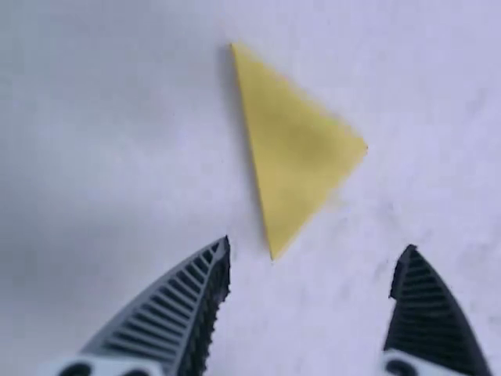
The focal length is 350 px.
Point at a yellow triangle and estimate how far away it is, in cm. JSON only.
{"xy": [293, 150], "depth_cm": 16.0}
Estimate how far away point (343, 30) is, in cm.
14.1
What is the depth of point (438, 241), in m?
0.176
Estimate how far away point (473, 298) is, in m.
0.188
